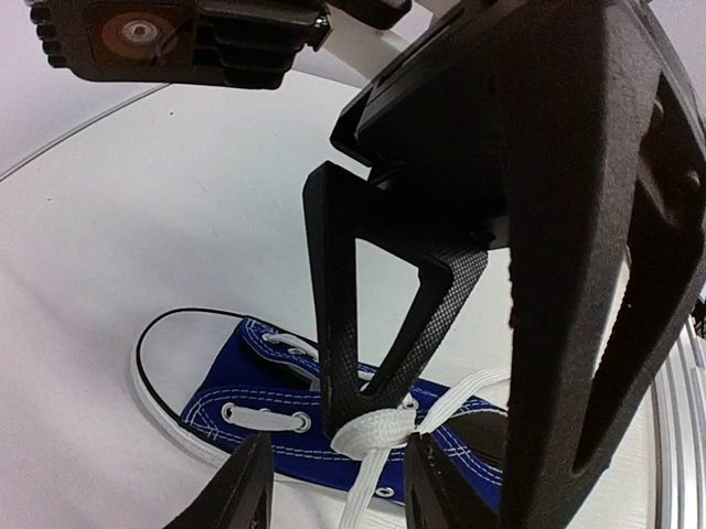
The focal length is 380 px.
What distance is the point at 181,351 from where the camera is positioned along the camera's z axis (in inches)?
7.01

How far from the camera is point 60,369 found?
0.190 meters

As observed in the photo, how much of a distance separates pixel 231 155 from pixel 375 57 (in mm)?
324

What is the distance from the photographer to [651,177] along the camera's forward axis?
47 millimetres

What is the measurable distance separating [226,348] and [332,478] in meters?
0.083

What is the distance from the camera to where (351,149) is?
121 millimetres

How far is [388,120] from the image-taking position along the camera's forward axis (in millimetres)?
82

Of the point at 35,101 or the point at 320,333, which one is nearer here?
the point at 320,333

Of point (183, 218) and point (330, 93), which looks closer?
point (183, 218)

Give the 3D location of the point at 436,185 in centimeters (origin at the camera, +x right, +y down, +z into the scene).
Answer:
(2.8, -2.1, 10.8)

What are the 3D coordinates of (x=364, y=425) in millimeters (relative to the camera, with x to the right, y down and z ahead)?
(6, 47, 97)

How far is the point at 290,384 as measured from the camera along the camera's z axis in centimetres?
17.0

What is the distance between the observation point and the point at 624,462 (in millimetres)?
201

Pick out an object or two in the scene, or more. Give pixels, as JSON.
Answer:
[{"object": "crossed lace", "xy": [386, 435]}]

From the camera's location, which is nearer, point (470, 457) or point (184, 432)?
point (470, 457)

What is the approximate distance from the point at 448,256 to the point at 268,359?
4.24 inches

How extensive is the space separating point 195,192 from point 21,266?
177 mm

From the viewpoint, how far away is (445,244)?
0.120 metres
